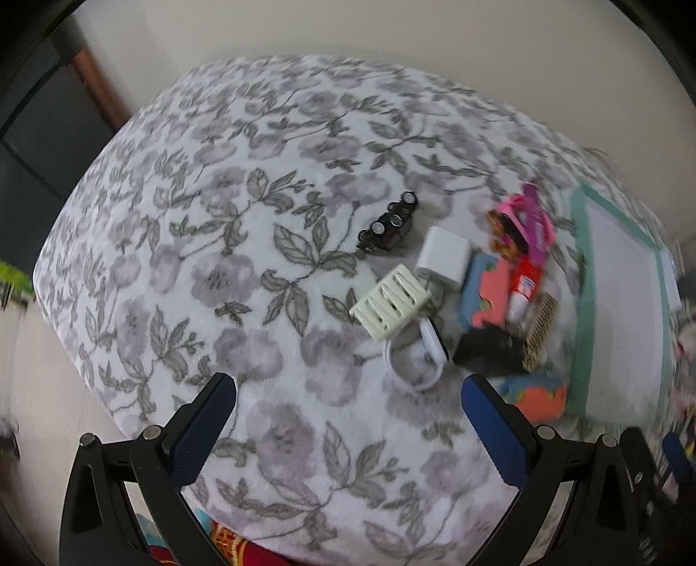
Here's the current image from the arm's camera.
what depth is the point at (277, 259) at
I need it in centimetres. Close to 24.2 centimetres.
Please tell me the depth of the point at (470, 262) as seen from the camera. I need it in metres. Estimated at 0.223 metres.
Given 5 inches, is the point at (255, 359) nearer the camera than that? No
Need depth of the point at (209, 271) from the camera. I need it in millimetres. It's roughly 242 millimetres from the lens.
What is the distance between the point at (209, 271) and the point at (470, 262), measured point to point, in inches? About 9.8 inches.
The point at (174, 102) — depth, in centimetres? Its depth is about 36.6 centimetres.
